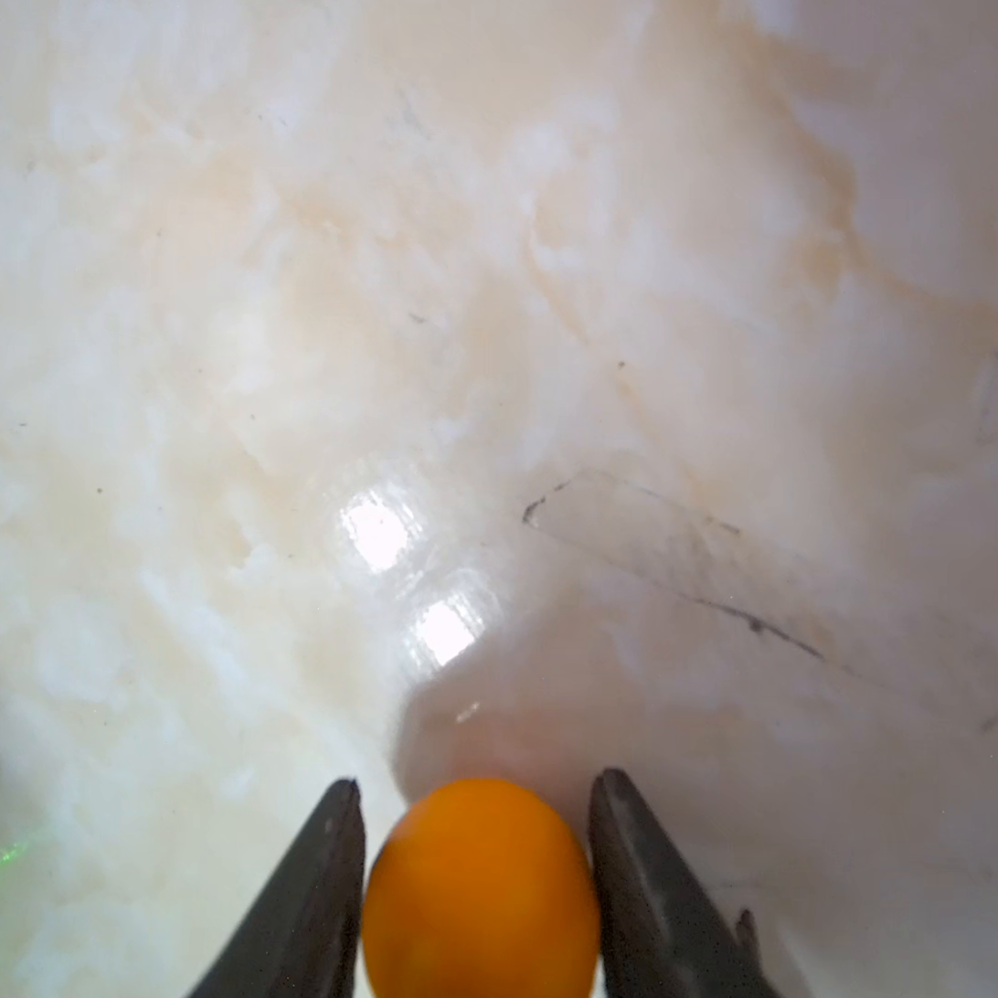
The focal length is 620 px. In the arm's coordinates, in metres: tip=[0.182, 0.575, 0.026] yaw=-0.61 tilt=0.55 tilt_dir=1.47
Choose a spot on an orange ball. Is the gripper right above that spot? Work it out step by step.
Orange ball: at (478, 920)
Where the gripper would land: (470, 808)
Gap right in the image ~ 0.006 m
Gap up in the image ~ -0.005 m
Image right, in the arm's axes = (cos(yaw), sin(yaw)) = (cos(-0.61), sin(-0.61)) = (0.820, -0.573)
Image up, in the arm's axes = (-sin(yaw), cos(yaw)) = (0.573, 0.820)
Move = gap right * image right + gap up * image up = 0.006 * (0.820, -0.573) + (-0.005) * (0.573, 0.820) = (0.002, -0.008) m
Goal = tip + move = (0.182, 0.575) + (0.002, -0.008) = (0.184, 0.567) m
Length of the move = sqrt(0.002**2 + (-0.008)**2) = 0.008 m
Lined up (within 0.02 m)? 0.008 < 0.02, so yes
